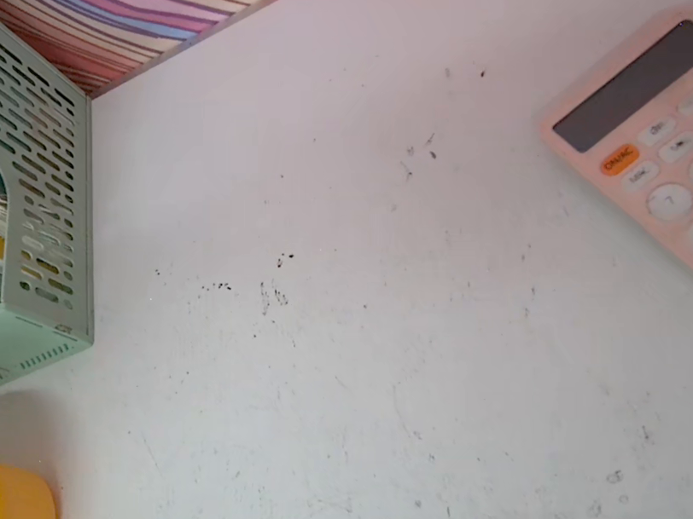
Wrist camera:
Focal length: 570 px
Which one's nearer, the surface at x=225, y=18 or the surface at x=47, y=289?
The surface at x=47, y=289 is nearer.
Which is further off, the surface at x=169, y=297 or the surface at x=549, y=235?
Looks like the surface at x=169, y=297.
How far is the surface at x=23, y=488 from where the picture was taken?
Depth: 0.357 meters.
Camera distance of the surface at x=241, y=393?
Close to 0.369 meters.
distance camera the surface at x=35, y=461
Approximately 0.414 meters.
